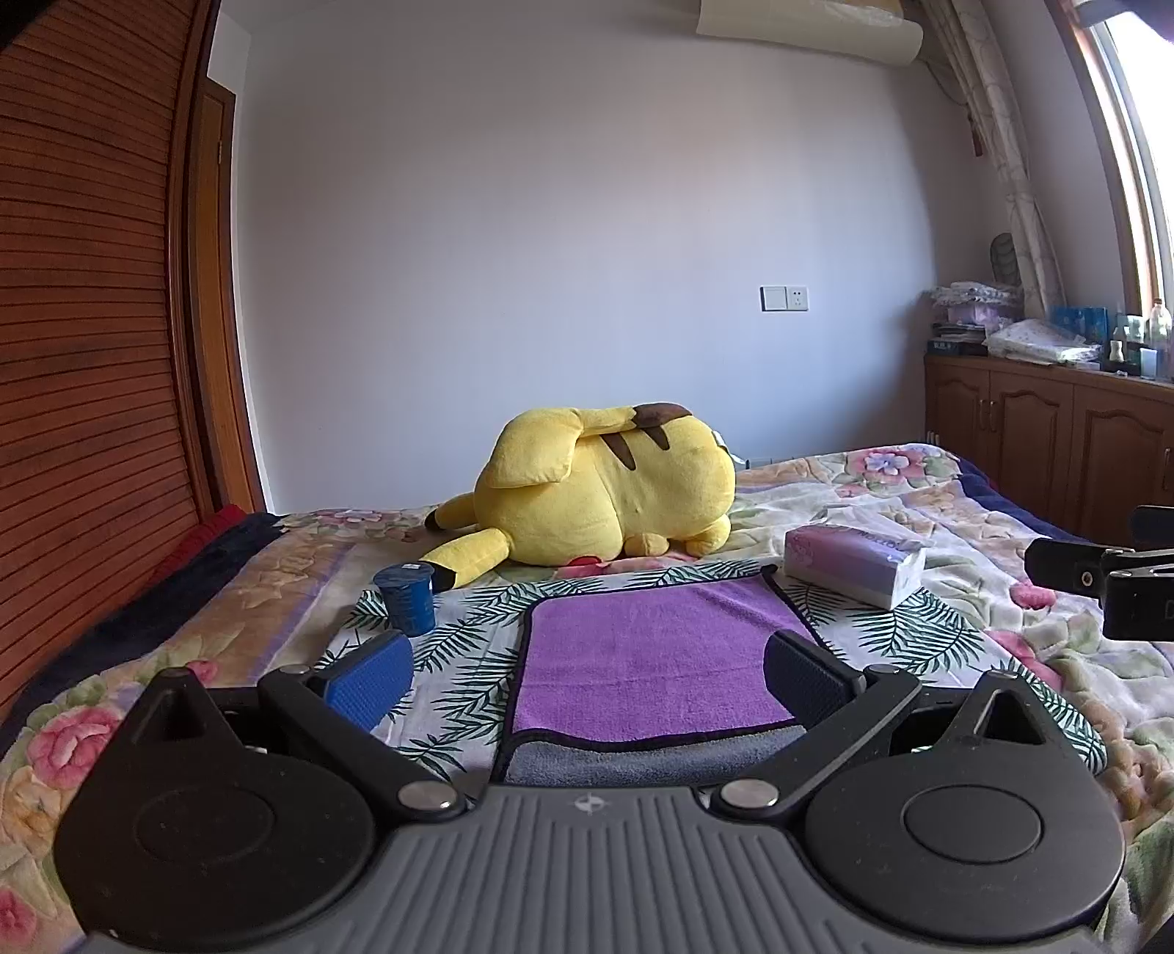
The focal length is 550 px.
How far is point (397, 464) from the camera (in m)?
1.775
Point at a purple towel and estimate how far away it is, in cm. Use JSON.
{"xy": [646, 657], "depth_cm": 48.2}
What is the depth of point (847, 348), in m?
1.689
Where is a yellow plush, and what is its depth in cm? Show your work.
Location: (610, 492)
Edge pixels: (567, 408), (585, 564)
Apparent size = √((585 - 567)² + (564 - 408)²) = 157 px
True size ≈ 22.3 cm
Distance from the camera = focal length × true size / apparent size = 550 × 22.3 / 157 = 78.1 cm
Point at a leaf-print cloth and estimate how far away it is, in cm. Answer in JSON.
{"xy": [456, 646], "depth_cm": 53.1}
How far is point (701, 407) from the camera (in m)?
1.746
